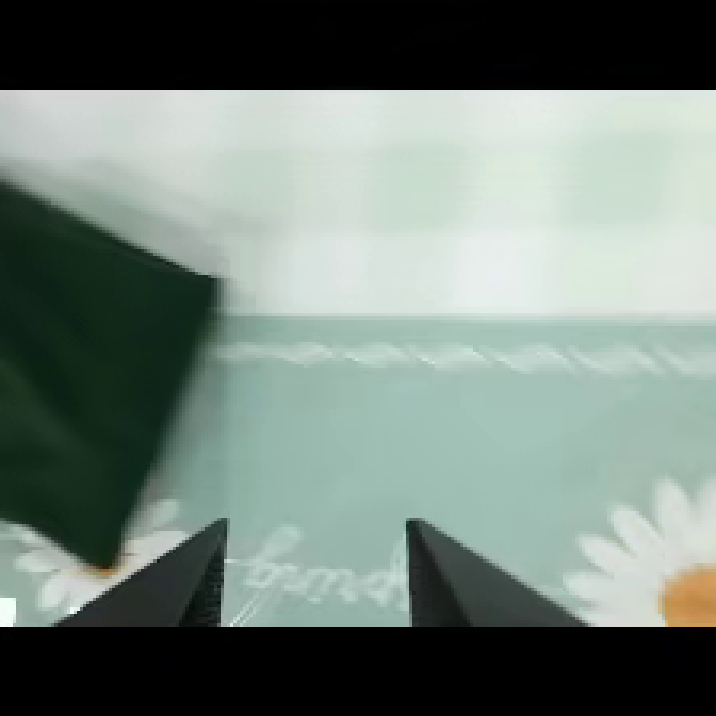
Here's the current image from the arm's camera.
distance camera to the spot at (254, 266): 36.8 centimeters
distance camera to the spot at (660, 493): 33.2 centimeters
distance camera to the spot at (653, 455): 32.9 centimeters
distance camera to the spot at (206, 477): 40.4 centimeters
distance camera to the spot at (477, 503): 35.9 centimeters
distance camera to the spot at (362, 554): 38.5 centimeters
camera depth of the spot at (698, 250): 30.4 centimeters
